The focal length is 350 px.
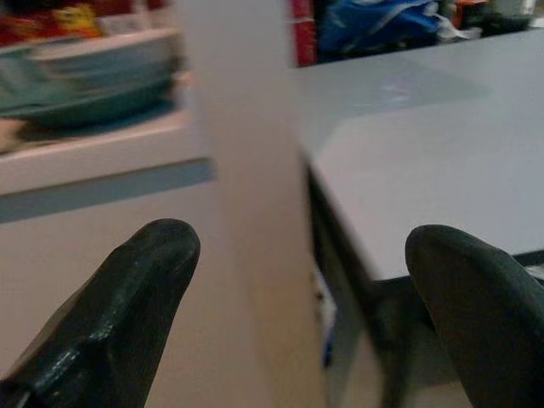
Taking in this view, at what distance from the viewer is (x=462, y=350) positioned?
0.257 ft

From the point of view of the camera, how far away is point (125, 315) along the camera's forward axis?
62mm

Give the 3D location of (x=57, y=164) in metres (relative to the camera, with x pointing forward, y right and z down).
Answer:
(0.291, -0.184, -0.033)

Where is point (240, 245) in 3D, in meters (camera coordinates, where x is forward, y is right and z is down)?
(0.375, -0.037, 0.045)

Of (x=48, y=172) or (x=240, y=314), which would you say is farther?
(x=240, y=314)

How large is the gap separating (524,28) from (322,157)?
29.43 inches

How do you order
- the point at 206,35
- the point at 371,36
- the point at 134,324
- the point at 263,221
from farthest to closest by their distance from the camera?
the point at 371,36 → the point at 263,221 → the point at 206,35 → the point at 134,324

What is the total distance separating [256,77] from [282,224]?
0.153 metres

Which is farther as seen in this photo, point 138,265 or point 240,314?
point 240,314

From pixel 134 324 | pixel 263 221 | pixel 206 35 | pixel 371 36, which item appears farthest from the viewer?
pixel 371 36

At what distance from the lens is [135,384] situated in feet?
0.218

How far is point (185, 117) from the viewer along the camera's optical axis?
29.3cm

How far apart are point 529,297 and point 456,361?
0.028m

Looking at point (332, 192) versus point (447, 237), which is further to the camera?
point (332, 192)

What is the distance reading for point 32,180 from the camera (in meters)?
0.294

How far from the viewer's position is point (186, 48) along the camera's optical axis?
10.14 inches

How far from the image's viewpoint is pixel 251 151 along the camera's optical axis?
0.312 metres

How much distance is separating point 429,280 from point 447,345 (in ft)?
0.054

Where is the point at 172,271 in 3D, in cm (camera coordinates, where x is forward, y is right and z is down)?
(8.2, -2.4, 1.6)

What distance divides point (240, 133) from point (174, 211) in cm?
10.5

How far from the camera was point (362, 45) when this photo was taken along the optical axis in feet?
2.902

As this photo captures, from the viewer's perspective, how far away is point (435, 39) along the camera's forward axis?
80.7cm

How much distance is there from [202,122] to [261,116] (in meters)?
0.050
